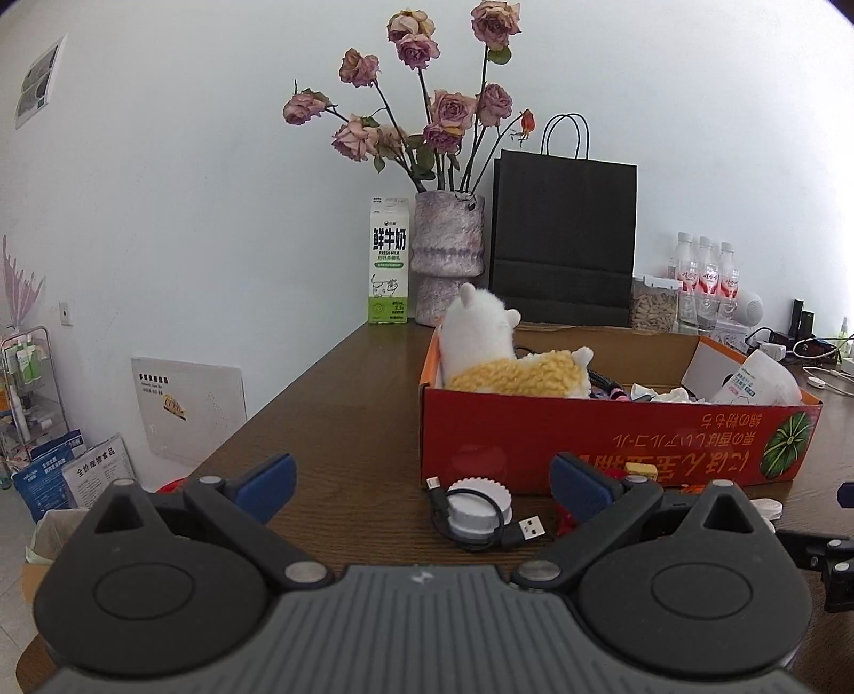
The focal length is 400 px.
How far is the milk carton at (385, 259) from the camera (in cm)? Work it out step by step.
True size ≈ 6.9 cm
Edges: (370, 259), (408, 260)
Apparent size = sqrt((408 - 370)^2 + (260 - 259)^2) = 38 px
Distance = focal length * true size / apparent size = 400 * 6.9 / 38 = 72.6 cm
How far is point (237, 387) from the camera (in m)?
0.929
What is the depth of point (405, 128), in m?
0.719
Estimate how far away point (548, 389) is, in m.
0.224
